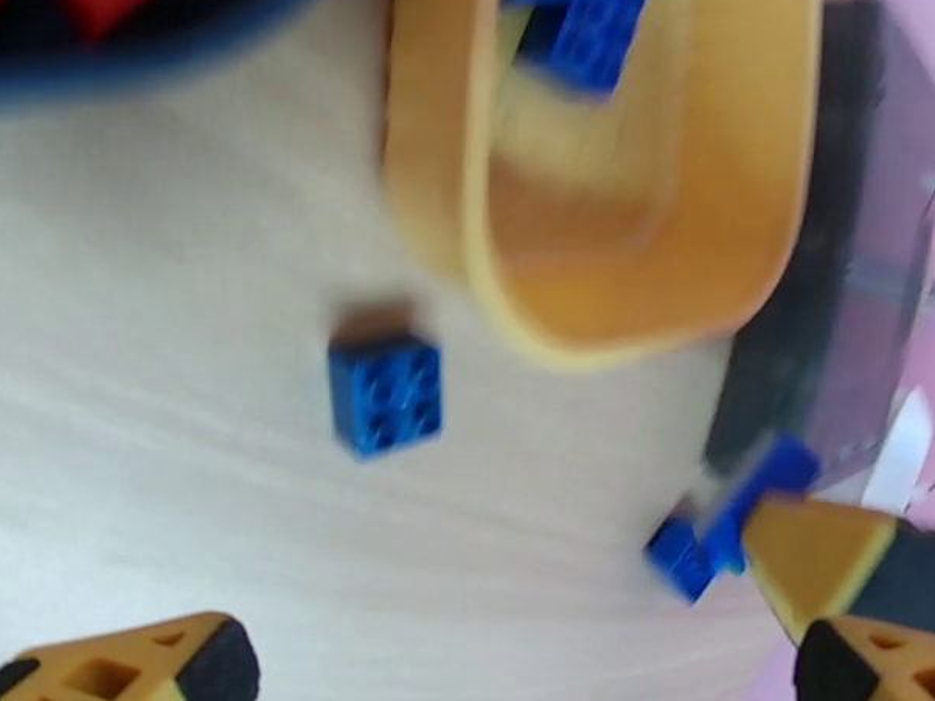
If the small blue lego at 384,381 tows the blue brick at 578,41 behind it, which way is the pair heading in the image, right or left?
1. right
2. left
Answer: 2.
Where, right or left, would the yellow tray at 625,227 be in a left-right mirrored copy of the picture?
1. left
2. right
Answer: 1.
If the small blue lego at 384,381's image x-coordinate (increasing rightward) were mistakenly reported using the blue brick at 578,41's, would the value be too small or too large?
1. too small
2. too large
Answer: 2.
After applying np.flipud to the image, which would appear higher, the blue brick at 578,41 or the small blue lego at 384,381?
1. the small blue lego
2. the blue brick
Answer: 1.
